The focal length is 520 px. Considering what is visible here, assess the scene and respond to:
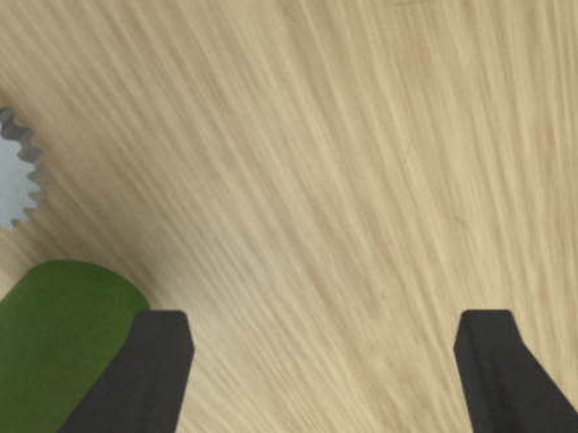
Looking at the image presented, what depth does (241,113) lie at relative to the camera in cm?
14.8

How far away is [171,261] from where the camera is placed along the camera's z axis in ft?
0.612

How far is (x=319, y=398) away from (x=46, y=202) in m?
0.138

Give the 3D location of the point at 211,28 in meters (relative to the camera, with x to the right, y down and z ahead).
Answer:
(-0.019, -0.047, 0.134)

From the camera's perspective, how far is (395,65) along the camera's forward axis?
13.4 centimetres

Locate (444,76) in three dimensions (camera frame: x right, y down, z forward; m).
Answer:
(0.041, -0.037, 0.135)

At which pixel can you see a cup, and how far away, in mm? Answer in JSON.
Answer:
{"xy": [8, 394], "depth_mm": 142}

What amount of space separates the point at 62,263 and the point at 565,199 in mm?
168

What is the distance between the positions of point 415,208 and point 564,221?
47 mm

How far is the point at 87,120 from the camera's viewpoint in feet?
0.505

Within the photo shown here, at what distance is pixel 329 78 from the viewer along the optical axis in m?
0.139

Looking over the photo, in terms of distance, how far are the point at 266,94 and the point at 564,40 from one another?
0.077 m

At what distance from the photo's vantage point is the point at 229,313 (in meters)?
0.201

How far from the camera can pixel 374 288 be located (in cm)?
18.6

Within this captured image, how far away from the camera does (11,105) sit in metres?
0.153
